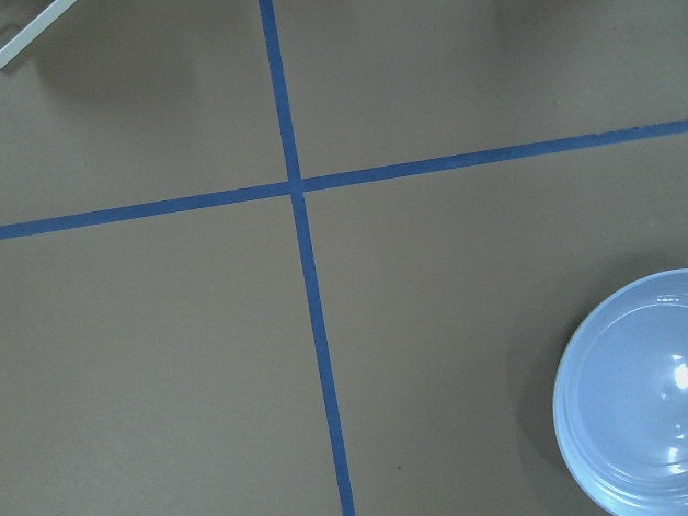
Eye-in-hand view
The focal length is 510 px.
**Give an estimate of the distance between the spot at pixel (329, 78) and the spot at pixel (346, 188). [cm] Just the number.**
8.3

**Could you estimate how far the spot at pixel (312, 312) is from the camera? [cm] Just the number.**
39.2

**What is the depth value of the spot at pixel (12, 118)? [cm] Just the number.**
37.8

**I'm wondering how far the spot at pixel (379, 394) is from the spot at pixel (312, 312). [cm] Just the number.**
8.3

